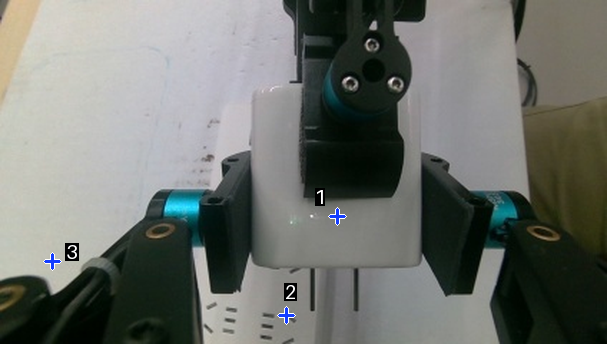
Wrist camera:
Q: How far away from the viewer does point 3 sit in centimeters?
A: 27
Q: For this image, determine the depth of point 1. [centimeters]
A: 8
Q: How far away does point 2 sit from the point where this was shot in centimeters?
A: 19
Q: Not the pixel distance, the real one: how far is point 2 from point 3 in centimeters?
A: 23
